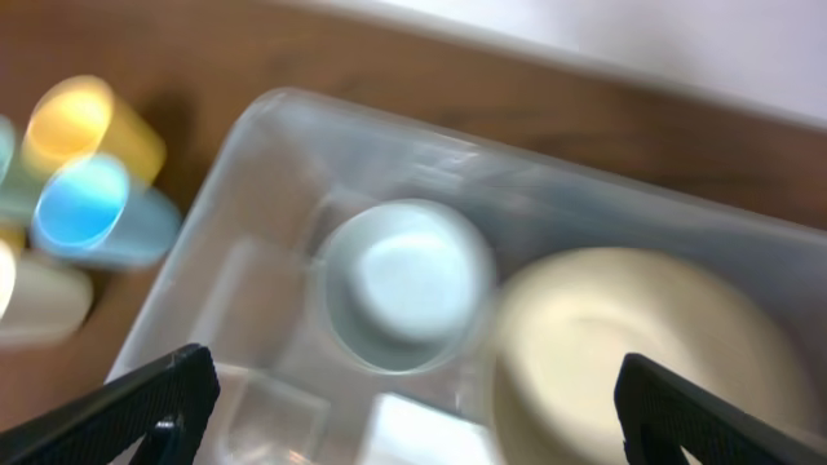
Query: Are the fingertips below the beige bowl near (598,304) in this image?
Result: Yes.
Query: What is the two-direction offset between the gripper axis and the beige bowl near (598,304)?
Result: 11.5 centimetres to the right, then 7.6 centimetres down.
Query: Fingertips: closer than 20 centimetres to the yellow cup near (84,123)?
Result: No.
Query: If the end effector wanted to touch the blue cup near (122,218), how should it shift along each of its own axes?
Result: 21.8 centimetres to the left, then 5.1 centimetres down, then 21.5 centimetres forward.
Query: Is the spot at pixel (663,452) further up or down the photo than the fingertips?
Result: Down.
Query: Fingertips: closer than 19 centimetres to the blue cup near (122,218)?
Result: No.
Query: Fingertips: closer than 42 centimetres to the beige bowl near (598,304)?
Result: Yes.
